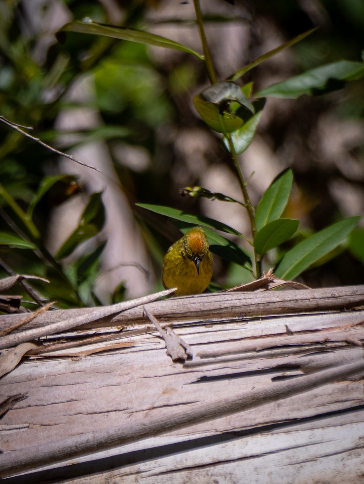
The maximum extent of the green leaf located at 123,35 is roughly 12.6 centimeters.
